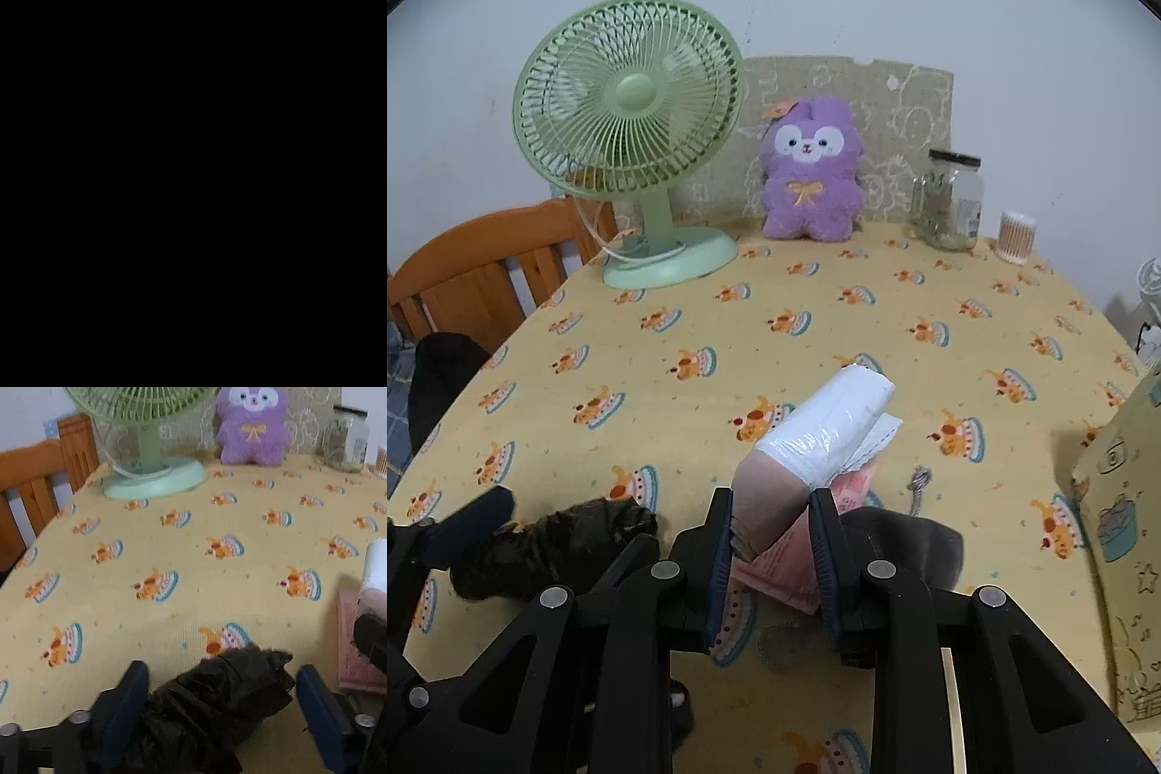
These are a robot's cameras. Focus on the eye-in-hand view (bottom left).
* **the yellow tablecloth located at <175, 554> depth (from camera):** 25 cm
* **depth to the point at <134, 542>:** 27 cm
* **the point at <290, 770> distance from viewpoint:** 10 cm
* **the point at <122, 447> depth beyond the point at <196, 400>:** 23 cm
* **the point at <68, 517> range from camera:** 34 cm
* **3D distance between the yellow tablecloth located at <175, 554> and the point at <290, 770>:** 20 cm
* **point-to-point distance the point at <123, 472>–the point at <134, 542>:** 14 cm
